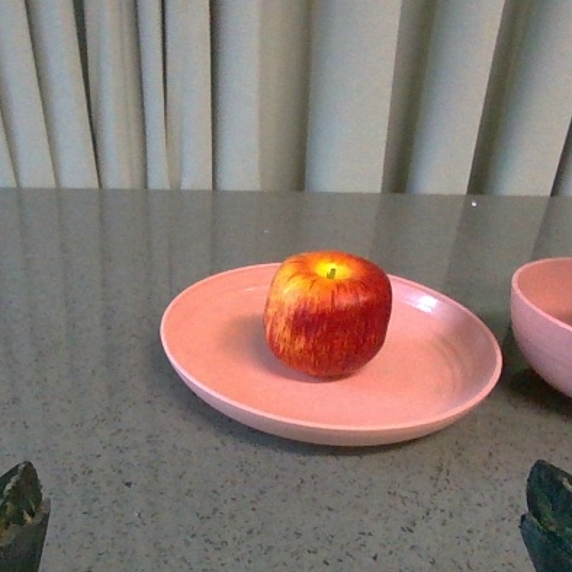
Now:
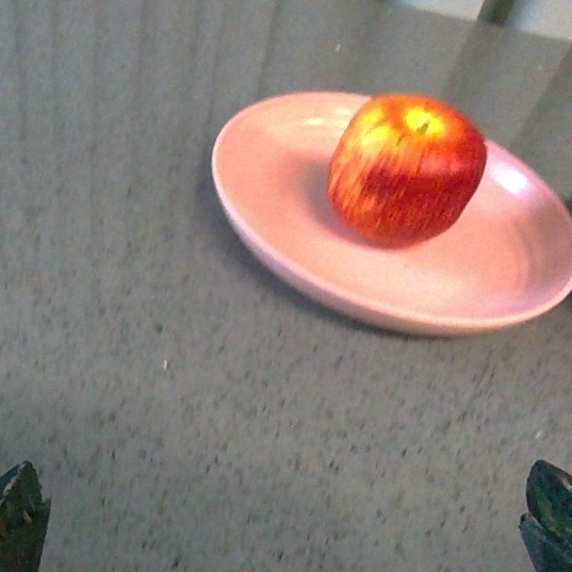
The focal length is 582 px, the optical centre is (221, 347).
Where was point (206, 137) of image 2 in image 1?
[158, 317]
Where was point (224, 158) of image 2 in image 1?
[172, 330]
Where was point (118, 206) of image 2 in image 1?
[84, 386]
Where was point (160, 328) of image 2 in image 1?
[129, 484]
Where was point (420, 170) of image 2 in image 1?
[334, 305]
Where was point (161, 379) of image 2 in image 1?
[133, 529]
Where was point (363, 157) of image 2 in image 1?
[286, 305]
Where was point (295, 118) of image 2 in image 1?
[232, 289]
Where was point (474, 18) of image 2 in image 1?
[378, 191]
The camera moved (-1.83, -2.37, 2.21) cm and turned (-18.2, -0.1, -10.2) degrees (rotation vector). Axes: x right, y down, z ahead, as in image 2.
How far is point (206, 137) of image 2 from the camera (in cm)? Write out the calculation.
Same point in image 1: (158, 317)
Lens distortion: small
Corrected for the turn = (158, 317) rotated by (18.2, 0.1, 10.2) degrees = (179, 111)
Disparity in x = 179 - 206 = -27 px
Pixels from centre = 179 - 221 = -42 px
Depth = (focal length · move right - pixels from centre · move ahead) / disparity = (582 · (-1.83) - (-42) · 2.21) / (-27) = (-1065.06 - (-92.82)) / (-27) = -972.24 / (-27) = 36.0 cm
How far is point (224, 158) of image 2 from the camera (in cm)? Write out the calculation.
Same point in image 1: (172, 330)
Lens distortion: small
Corrected for the turn = (172, 330) rotated by (18.2, 0.1, 10.2) degrees = (191, 128)
Disparity in x = 191 - 224 = -33 px
Pixels from centre = 191 - 221 = -30 px
Depth = (focal length · move right - pixels from centre · move ahead) / disparity = (582 · (-1.83) - (-30) · 2.21) / (-33) = (-1065.06 - (-66.3)) / (-33) = -998.76 / (-33) = 30.3 cm
